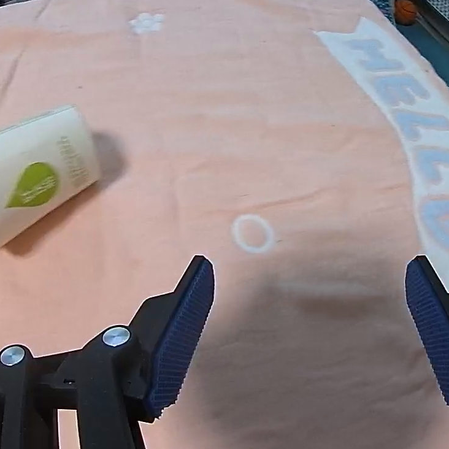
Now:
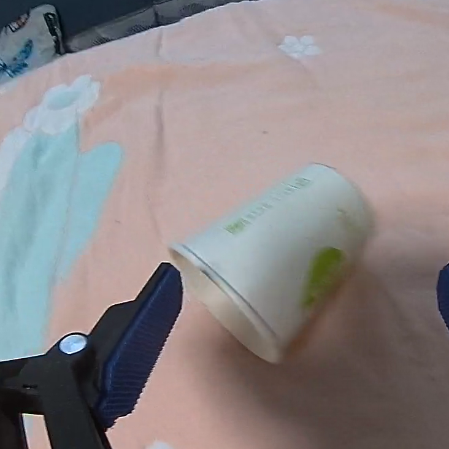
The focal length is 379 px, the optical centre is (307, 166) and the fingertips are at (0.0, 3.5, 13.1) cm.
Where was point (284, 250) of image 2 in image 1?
[4, 157]
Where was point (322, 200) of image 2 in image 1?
[50, 127]
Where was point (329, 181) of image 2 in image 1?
[64, 115]
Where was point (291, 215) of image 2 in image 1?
[22, 133]
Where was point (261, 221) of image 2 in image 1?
[4, 135]
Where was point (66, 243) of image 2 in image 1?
out of view
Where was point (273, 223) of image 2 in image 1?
[8, 137]
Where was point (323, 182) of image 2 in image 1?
[59, 115]
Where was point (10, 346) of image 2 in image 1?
out of view
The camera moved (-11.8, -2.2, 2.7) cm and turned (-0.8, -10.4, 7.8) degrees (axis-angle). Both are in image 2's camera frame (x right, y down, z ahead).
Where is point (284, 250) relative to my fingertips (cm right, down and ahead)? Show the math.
In image 1: (4, 157)
Lens distortion: too large to triangulate
Depth by eye ≈ 15.2 cm
Right of the camera = (x - centre x) * depth / focal length = (284 - 307) * 15.2 / 379 = -0.9 cm
Down from the camera = (y - centre y) * depth / focal length = (250 - 166) * 15.2 / 379 = 3.4 cm
Offset = (right, down, depth) - fingertips = (-0.9, 3.4, 15.2) - (0.0, 3.5, 13.1) = (-0.9, -0.1, 2.1) cm
Would closing now pinch that exact spot? no
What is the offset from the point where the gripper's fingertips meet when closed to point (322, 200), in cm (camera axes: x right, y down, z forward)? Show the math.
In image 1: (50, 127)
Lens distortion: too large to triangulate
Depth by eye ≈ 17.3 cm
Right of the camera = (x - centre x) * depth / focal length = (322 - 307) * 17.3 / 379 = 0.7 cm
Down from the camera = (y - centre y) * depth / focal length = (200 - 166) * 17.3 / 379 = 1.6 cm
Offset = (right, down, depth) - fingertips = (0.7, 1.6, 17.3) - (0.0, 3.5, 13.1) = (0.7, -1.9, 4.2) cm
Would closing now pinch that exact spot? no
